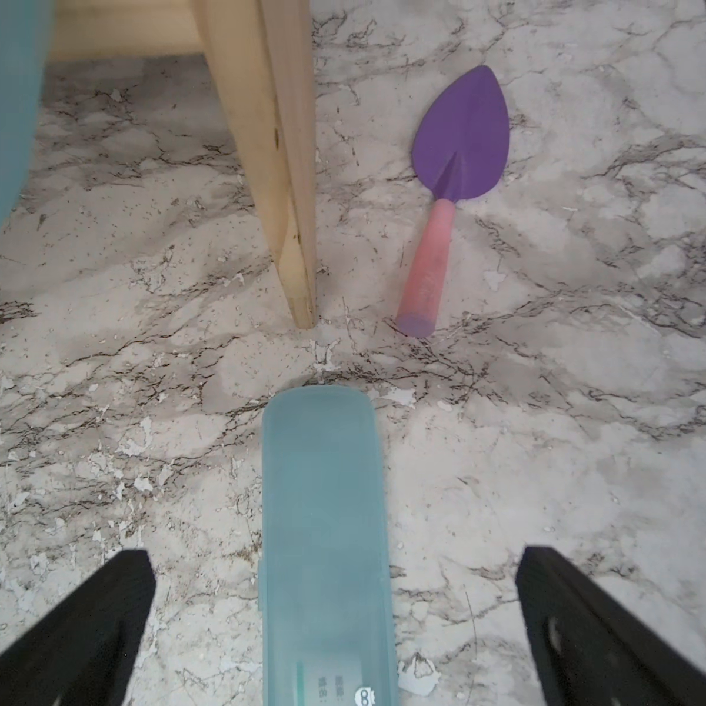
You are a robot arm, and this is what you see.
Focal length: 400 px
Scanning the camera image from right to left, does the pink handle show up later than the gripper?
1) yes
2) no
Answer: 2
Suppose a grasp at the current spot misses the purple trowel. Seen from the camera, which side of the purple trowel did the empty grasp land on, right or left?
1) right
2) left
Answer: 2
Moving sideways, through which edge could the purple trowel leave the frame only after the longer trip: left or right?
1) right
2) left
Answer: 2
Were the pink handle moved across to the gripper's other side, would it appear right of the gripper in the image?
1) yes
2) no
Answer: 2
